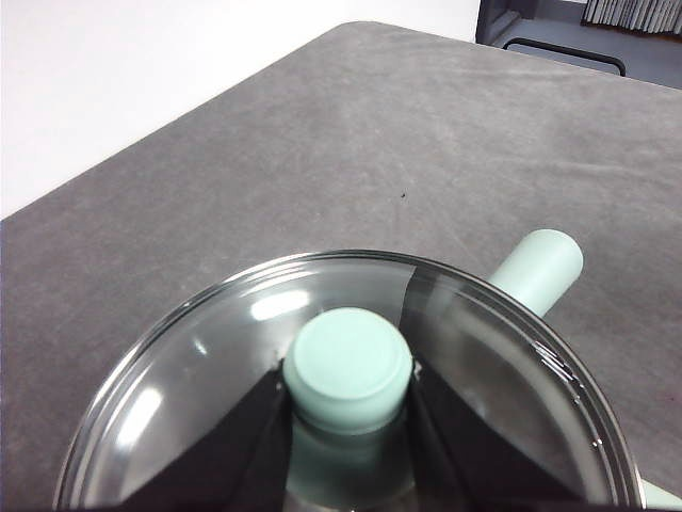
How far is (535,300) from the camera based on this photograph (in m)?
0.22

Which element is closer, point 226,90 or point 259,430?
point 259,430

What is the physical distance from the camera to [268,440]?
0.285 ft

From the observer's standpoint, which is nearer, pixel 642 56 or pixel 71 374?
pixel 71 374

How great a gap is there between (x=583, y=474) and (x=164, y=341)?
0.472ft

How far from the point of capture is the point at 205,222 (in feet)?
1.40

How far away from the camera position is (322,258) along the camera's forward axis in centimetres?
20.6

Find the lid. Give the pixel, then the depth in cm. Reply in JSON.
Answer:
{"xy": [192, 427], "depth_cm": 17.2}

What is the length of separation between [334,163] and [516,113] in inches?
9.04

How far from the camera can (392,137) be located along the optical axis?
526mm

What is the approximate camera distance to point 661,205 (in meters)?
0.44

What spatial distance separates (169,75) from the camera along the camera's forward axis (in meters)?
0.52

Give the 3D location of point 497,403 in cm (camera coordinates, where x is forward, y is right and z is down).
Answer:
(17.2, 5.2, 5.2)

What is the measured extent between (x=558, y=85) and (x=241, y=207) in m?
0.43

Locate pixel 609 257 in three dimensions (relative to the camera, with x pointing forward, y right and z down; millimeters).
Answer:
(398, 212, 1)

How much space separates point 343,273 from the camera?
0.20m

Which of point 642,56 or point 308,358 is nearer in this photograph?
point 308,358

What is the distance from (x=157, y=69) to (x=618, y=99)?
0.53 meters
